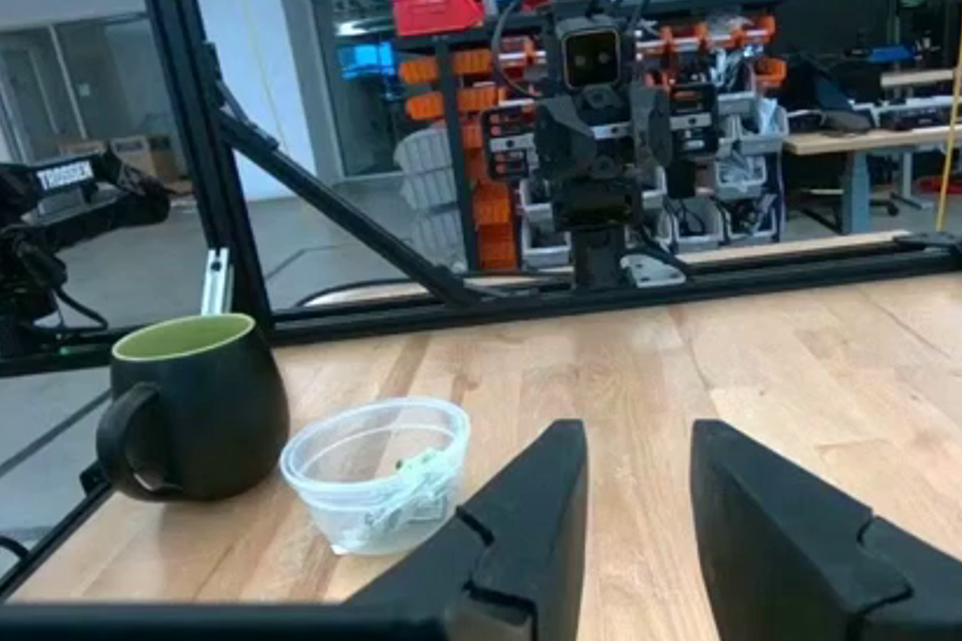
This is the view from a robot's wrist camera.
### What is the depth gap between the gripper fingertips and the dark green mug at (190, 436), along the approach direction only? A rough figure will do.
I'd say 30 cm.

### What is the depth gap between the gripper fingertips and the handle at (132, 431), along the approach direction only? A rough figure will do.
I'd say 28 cm.

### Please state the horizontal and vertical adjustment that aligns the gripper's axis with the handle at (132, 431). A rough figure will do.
It's 25 cm to the left and 15 cm down in the gripper's frame.

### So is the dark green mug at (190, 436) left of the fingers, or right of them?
Should be left.

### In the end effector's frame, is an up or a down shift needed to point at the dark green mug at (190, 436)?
Move the gripper down.

